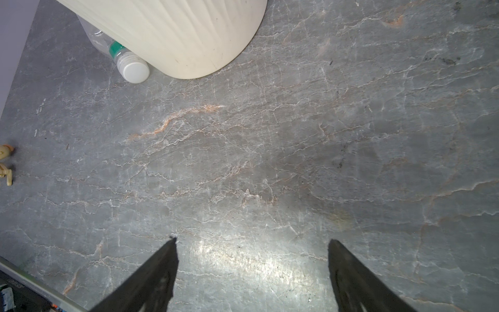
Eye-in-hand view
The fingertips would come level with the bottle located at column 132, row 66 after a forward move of 22.7 centimeters.
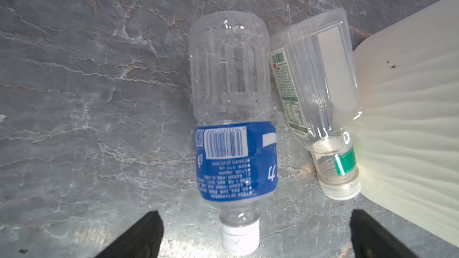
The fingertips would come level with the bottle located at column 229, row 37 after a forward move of 7.1 centimeters.
